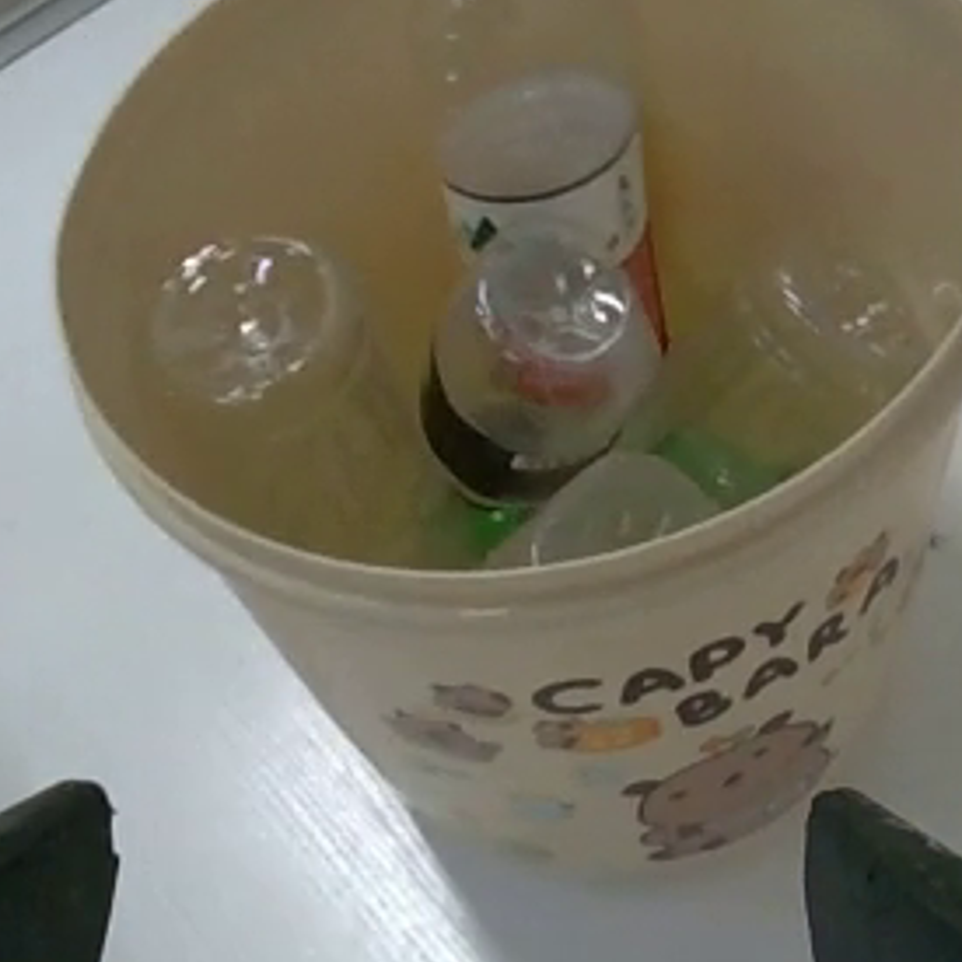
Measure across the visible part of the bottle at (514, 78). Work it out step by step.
Physical span ≈ 5.9 cm
Edge pixels: (440, 87), (635, 65)
Apparent span = √((635 - 440)² + (87 - 65)²) = 196 px
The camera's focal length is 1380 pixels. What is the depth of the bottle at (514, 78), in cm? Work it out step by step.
Distance from the camera = focal length × physical span / apparent span = 1380 × 5.9 / 196 = 41.5 cm
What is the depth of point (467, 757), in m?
0.379
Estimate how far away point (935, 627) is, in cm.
51.7
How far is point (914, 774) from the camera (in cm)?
49.1
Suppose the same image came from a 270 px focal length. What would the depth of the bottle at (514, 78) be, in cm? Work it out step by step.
Distance from the camera = focal length × physical span / apparent span = 270 × 5.9 / 196 = 8.1 cm
